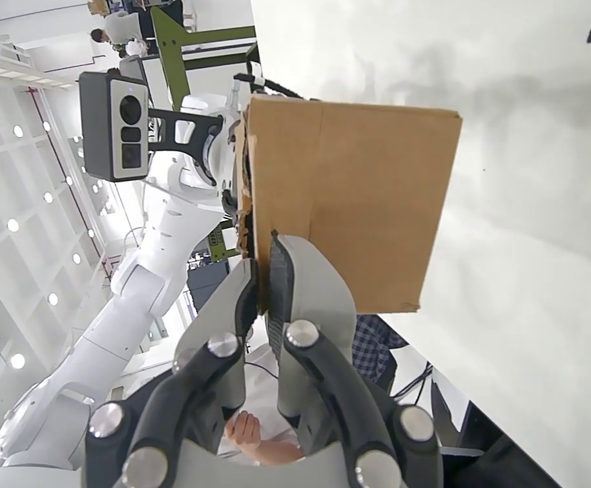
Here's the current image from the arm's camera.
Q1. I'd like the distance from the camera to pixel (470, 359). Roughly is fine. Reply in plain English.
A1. In this image, the depth of pixel (470, 359) is roughly 29 centimetres.

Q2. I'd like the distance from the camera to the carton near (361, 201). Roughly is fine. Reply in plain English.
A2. In this image, the depth of the carton near (361, 201) is roughly 13 centimetres.

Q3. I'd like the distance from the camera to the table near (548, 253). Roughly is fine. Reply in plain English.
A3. In this image, the depth of the table near (548, 253) is roughly 20 centimetres.

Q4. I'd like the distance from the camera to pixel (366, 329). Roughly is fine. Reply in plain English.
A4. In this image, the depth of pixel (366, 329) is roughly 76 centimetres.

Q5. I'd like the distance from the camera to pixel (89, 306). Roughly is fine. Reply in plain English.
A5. In this image, the depth of pixel (89, 306) is roughly 573 centimetres.

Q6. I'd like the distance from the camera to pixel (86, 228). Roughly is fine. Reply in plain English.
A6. In this image, the depth of pixel (86, 228) is roughly 623 centimetres.

